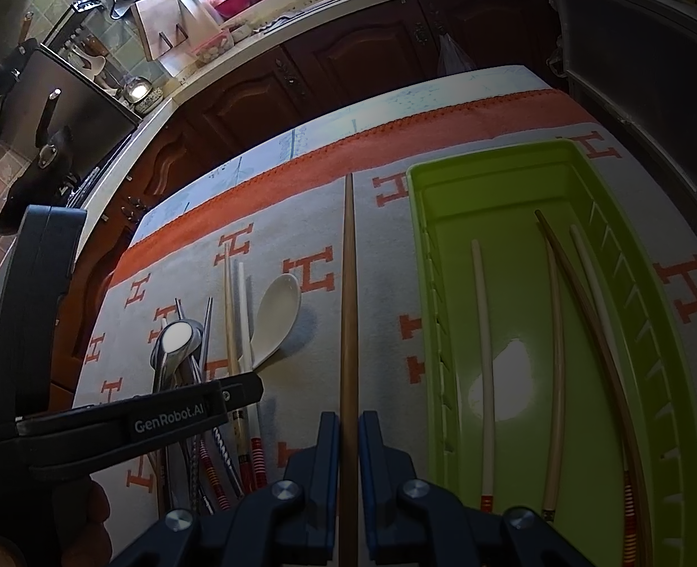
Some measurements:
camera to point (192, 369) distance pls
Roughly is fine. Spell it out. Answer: twenty-five centimetres
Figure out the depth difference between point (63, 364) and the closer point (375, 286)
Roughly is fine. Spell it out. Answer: seventeen centimetres
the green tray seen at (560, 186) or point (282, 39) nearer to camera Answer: the green tray seen at (560, 186)
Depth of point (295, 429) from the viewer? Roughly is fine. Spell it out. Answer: nineteen centimetres
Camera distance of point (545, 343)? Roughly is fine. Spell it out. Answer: sixteen centimetres
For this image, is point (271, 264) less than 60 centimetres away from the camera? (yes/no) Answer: yes
